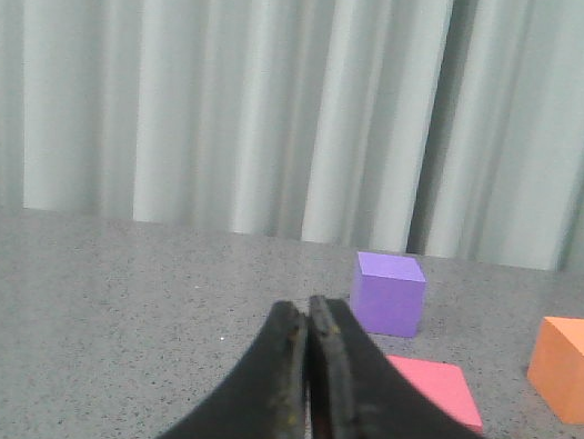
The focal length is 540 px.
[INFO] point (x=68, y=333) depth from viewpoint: 46.3 centimetres
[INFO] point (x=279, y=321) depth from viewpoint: 10.7 centimetres
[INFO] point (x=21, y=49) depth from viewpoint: 68.6 centimetres
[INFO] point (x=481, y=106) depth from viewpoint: 69.6 centimetres
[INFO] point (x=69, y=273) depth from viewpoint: 57.0 centimetres
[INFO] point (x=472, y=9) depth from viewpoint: 67.4 centimetres
